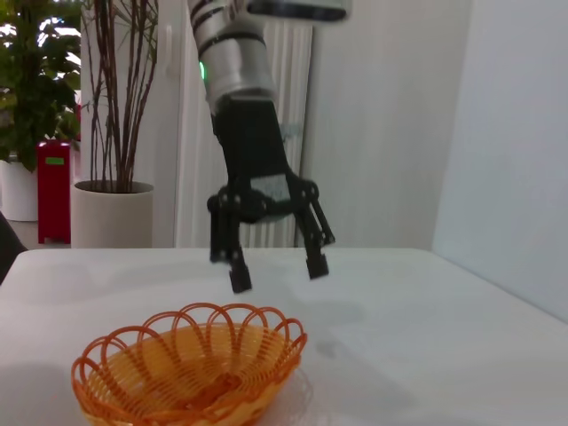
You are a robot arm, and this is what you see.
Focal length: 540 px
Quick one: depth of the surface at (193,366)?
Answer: about 39.9cm
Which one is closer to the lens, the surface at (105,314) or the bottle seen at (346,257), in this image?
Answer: can't see any bottle
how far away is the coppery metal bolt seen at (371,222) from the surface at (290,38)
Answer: not visible
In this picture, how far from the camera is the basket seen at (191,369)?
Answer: about 39.6cm
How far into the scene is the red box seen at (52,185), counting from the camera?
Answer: about 314.2cm
